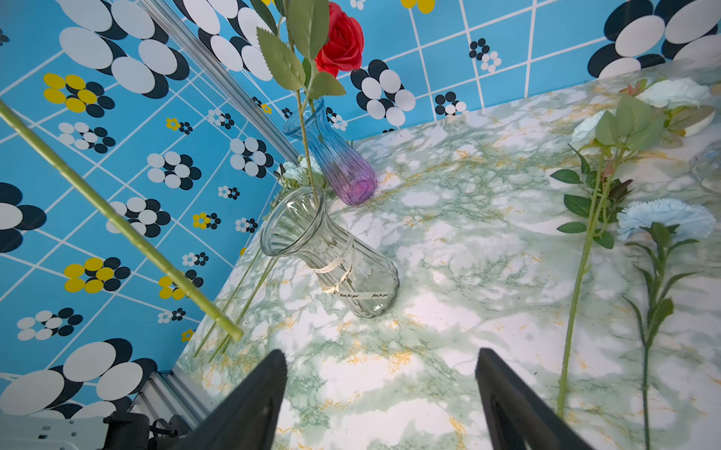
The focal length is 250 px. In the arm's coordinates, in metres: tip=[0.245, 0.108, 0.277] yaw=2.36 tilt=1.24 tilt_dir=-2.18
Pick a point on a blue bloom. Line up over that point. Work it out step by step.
Blue bloom: pixel (667, 211)
Spot straight below the gripper: (489, 430)
Offset right in the picture ≈ 0.233 m
Offset up in the picture ≈ 0.160 m
Picture right, in the arm's axes = (cos(yaw), sin(yaw)) = (cos(2.36), sin(2.36)) = (-0.710, 0.704)
Picture up, in the arm's axes = (-sin(yaw), cos(yaw)) = (-0.704, -0.710)
Move = offset right · picture right + offset up · picture up = 0.233 · (-0.710, 0.704) + 0.160 · (-0.704, -0.710) = (-0.278, 0.050) m
New position = tip + move = (0.245, 0.108) + (-0.278, 0.050) = (-0.033, 0.158) m
Length of the move = √((-0.278)² + 0.050²) = 0.282 m
Lined up to begin with (within 0.02 m)? 0.282 ≥ 0.02, so no
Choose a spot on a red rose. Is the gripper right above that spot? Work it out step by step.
Red rose: pixel (341, 52)
Spot straight below the gripper: (489, 430)
Offset right in the picture ≈ -0.040 m
Offset up in the picture ≈ 0.340 m
Picture right, in the arm's axes = (cos(yaw), sin(yaw)) = (cos(2.36), sin(2.36)) = (-0.710, 0.704)
Picture up, in the arm's axes = (-sin(yaw), cos(yaw)) = (-0.704, -0.710)
Move = offset right · picture right + offset up · picture up = -0.040 · (-0.710, 0.704) + 0.340 · (-0.704, -0.710) = (-0.211, -0.270) m
New position = tip + move = (0.245, 0.108) + (-0.211, -0.270) = (0.034, -0.162) m
Length of the move = √((-0.211)² + (-0.270)²) = 0.343 m
Lined up (within 0.02 m)? 0.343 ≥ 0.02, so no
